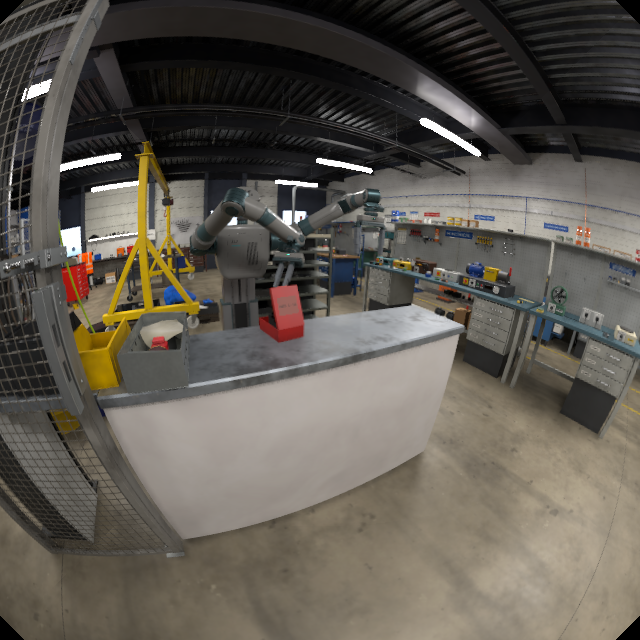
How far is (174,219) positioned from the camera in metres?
8.061

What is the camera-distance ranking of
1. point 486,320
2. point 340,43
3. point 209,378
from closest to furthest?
point 209,378
point 340,43
point 486,320

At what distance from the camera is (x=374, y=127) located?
4.334 meters

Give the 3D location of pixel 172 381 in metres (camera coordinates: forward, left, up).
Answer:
(0.644, 0.414, -0.173)

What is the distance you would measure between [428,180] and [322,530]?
7.376 metres

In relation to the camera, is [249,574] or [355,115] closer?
[249,574]

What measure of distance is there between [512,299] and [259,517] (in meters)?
3.020

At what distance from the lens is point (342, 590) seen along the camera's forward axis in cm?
71.7

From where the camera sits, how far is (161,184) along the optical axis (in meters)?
4.410

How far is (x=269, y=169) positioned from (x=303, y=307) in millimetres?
7441

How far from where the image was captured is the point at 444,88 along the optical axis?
1975mm

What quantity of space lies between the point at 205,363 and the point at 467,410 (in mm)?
2163

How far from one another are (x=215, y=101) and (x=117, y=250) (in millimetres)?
6838

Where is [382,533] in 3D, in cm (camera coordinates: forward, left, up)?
(101.6, -32.3, -110.4)

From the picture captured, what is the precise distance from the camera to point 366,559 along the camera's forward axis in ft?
2.870

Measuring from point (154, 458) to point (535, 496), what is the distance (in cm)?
210.4

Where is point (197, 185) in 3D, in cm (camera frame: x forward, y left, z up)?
(805.8, 450.3, 494.4)

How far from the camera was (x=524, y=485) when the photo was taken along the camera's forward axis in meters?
1.123

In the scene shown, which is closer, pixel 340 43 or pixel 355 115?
pixel 340 43

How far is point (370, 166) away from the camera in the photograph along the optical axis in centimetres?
750.9

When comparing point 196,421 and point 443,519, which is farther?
point 443,519

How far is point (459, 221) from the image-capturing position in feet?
10.032

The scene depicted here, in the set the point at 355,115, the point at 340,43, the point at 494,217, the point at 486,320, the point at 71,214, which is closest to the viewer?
the point at 340,43
